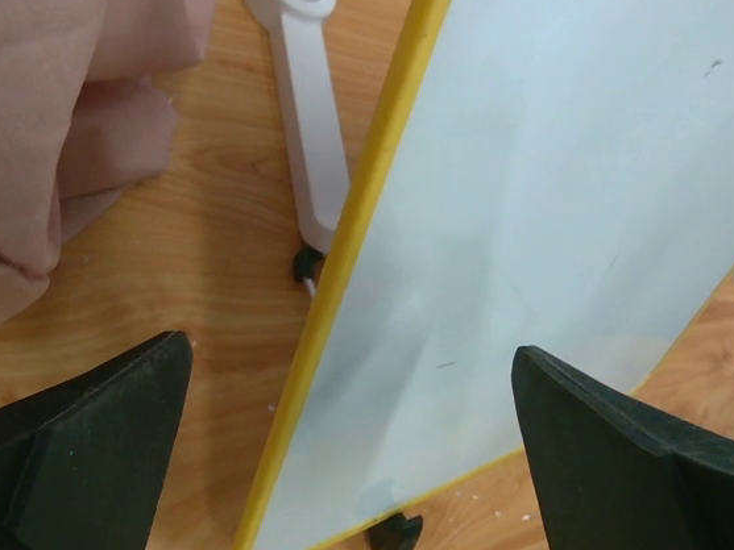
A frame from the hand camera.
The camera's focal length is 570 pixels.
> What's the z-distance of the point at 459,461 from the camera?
28.8 centimetres
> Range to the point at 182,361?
14.3 centimetres
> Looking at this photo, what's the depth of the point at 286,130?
34.4 centimetres
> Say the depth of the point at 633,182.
21.3 centimetres
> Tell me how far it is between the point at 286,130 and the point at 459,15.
23.9 centimetres
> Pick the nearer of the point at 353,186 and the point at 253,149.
The point at 353,186
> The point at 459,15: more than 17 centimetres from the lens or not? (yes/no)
No
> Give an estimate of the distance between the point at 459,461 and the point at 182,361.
18.6 centimetres
